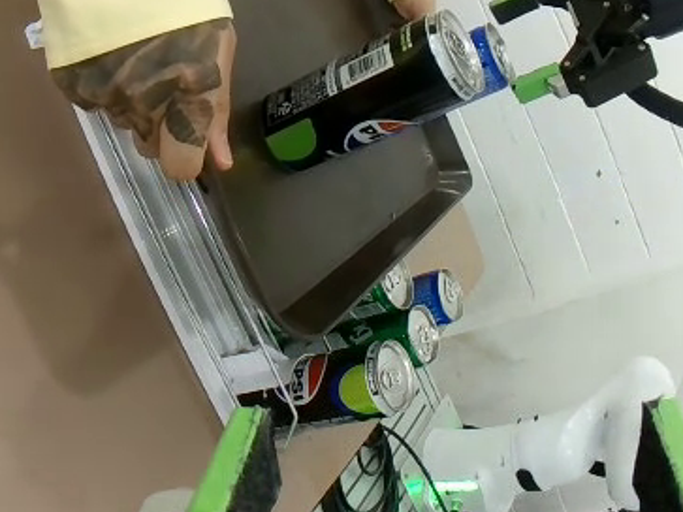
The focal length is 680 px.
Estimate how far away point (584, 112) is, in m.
1.85
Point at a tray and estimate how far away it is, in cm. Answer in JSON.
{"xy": [313, 236], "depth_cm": 48.6}
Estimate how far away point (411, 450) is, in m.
0.95
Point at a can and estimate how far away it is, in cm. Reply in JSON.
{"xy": [435, 290], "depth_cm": 59.3}
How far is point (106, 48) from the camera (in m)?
0.30
